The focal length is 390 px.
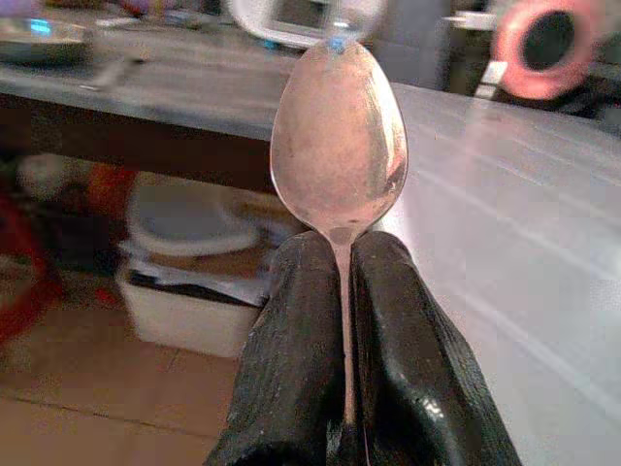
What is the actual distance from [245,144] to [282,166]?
0.282 meters

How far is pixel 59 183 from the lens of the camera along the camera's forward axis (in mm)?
990

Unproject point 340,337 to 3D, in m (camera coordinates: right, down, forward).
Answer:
(0.005, 0.017, 0.063)

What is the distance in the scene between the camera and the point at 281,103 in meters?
0.125

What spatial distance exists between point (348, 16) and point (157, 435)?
892 mm

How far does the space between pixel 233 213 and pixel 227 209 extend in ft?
0.059

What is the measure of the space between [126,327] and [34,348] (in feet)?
0.636

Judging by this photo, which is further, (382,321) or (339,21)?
(339,21)

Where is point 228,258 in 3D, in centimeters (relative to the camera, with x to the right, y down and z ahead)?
(-18.1, 6.5, 86.8)

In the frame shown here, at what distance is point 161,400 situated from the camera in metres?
0.835

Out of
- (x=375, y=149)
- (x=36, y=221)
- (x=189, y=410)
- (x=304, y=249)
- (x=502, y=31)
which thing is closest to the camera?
(x=304, y=249)

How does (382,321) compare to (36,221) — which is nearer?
(382,321)

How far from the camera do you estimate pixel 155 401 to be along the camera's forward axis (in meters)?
0.833

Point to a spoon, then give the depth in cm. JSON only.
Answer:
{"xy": [338, 147], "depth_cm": 12.1}

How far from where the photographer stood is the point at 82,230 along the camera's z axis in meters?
1.042

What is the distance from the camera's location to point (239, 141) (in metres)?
0.392

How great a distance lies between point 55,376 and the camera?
853mm

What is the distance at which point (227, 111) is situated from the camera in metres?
0.379
